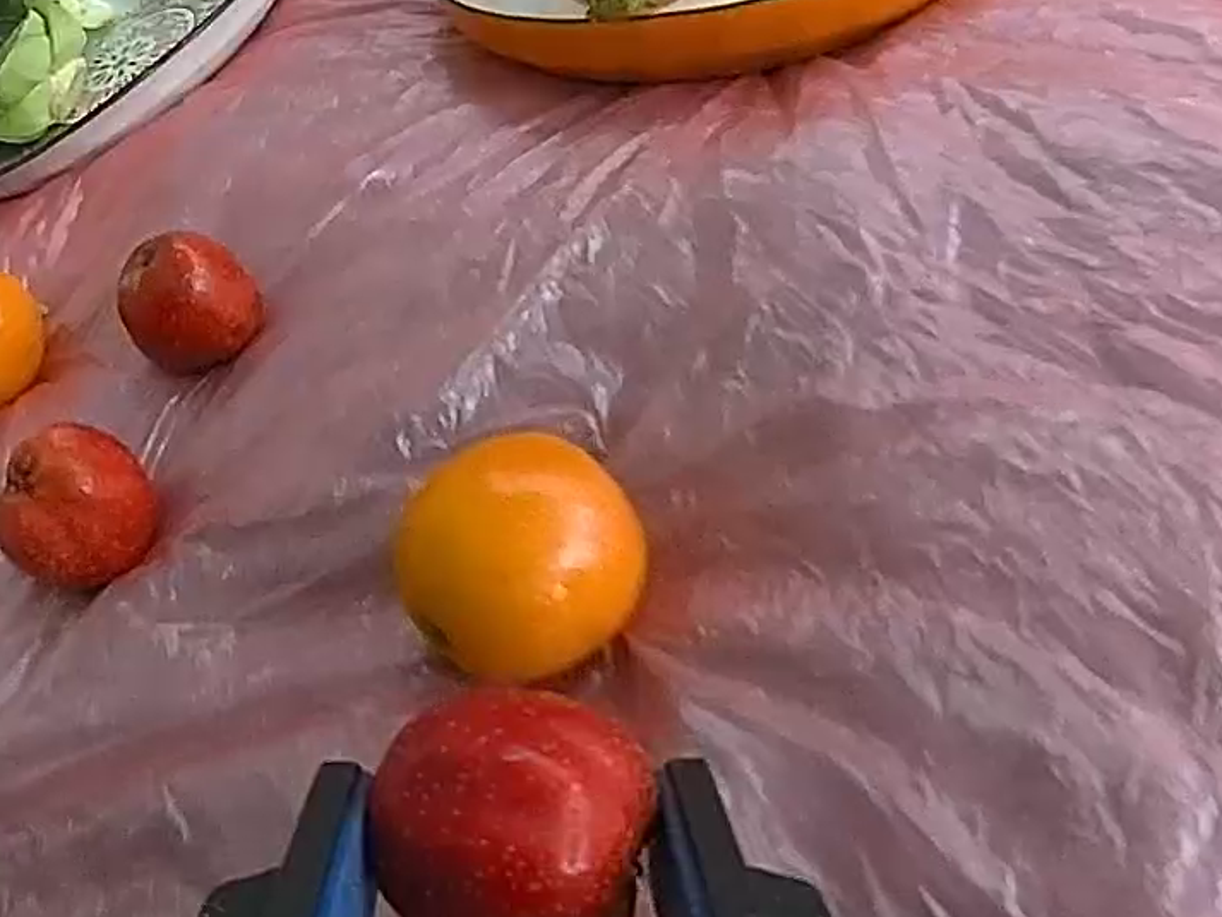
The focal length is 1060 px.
Q1. Would the red apple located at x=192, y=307 get closer to the centre if the camera's view shifted left?
Options: yes | no
A1. yes

Q2. Suppose someone insists the red fruit located at x=506, y=803 is not farther from the camera than the red apple. Are they wrong or right?
Options: right | wrong
A2. right

Q3. If I want to set a napkin beside the red apple on the side facing the orange located at x=516, y=547, which side of the red apple is that in the image, left or right?
Options: left | right
A3. right

Q4. Moving straight at a fixed speed, which of the red apple or the red fruit located at x=506, y=803 would take the camera more seconds to touch?
Options: the red fruit | the red apple
A4. the red apple

